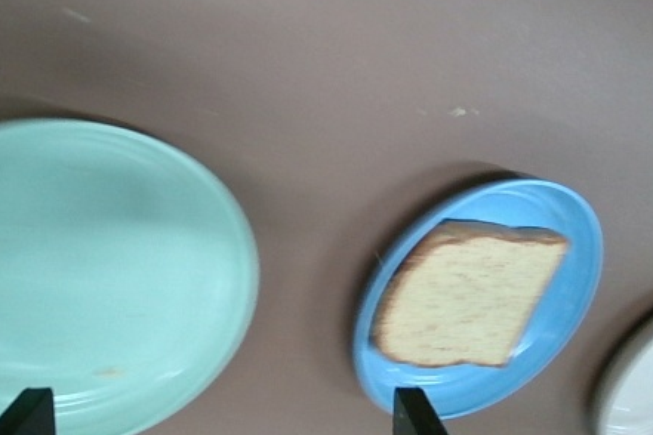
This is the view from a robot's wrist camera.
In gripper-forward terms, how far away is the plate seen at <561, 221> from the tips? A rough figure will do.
24 centimeters

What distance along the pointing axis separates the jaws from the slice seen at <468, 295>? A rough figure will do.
21 centimeters

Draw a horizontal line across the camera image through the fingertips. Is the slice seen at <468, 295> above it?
yes

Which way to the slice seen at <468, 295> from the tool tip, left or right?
right

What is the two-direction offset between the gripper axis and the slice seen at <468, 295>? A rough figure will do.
15 centimeters to the right / 3 centimeters down

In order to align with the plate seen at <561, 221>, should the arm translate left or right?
right

